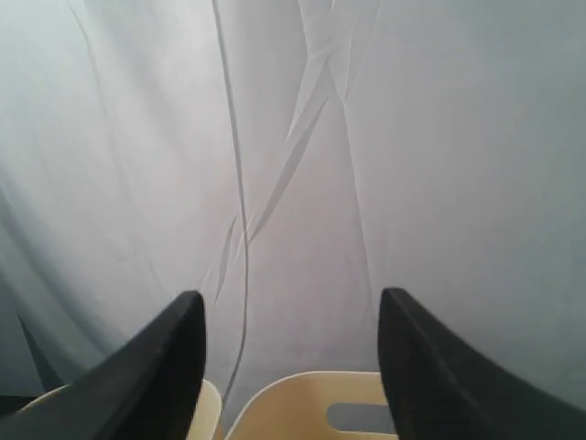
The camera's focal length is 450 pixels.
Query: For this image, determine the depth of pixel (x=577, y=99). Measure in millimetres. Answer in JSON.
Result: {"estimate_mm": 427}
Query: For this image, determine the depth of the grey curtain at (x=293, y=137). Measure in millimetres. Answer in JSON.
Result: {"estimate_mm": 513}
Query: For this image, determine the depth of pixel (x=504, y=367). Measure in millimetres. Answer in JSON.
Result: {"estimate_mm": 528}
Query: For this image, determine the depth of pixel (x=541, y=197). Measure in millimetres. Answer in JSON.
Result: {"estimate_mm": 462}
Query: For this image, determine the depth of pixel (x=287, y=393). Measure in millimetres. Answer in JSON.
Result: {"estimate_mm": 356}
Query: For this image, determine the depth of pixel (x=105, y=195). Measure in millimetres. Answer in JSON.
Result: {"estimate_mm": 609}
